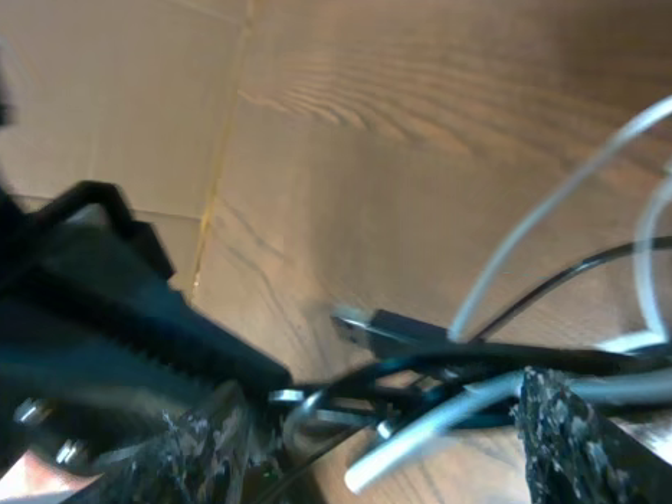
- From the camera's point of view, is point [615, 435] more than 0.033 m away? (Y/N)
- Y
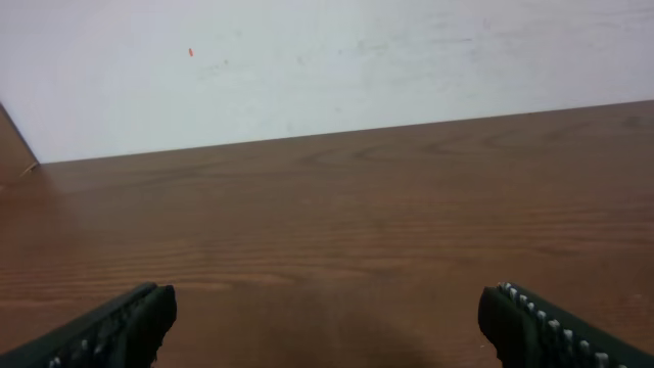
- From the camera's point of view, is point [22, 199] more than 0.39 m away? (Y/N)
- Y
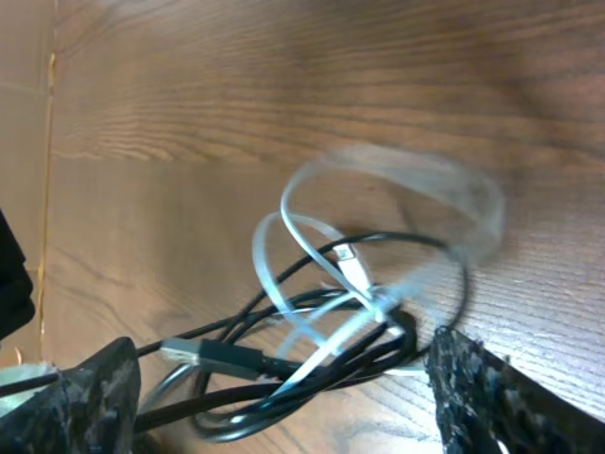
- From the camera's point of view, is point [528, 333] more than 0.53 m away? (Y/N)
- N
